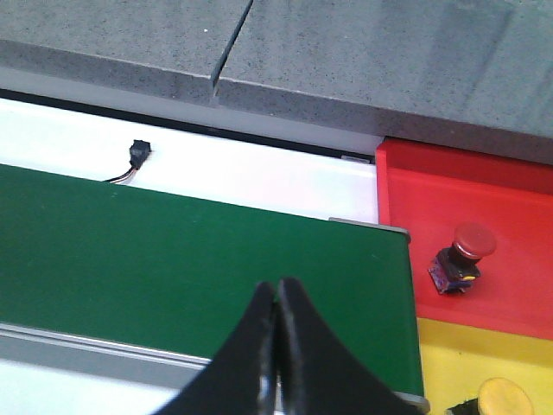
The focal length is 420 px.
[request] Of the two, the surface at column 168, row 145 and the surface at column 26, row 374, which is closest to the camera? Tell me briefly.
[reply] The surface at column 26, row 374.
[request] Which is closer to where the photo was taken from, the surface at column 257, row 119 or the surface at column 38, row 279? Tell me briefly.
[reply] Going with the surface at column 38, row 279.
[request] What's the camera depth reading for the surface at column 86, row 316? Round it. Tell me briefly.
[reply] 31 cm from the camera.
[request] Give me the range from the camera to the surface at column 349, row 290. Round it. Tell me briefly.
[reply] That's 35 cm.
[request] How far does the camera sit from the surface at column 525, row 357? Round it. Tell me briefly.
[reply] 39 cm from the camera.
[request] Distance of the surface at column 257, row 119 relative to the surface at column 38, row 279? Round it. Tell me briefly.
[reply] Close to 32 cm.
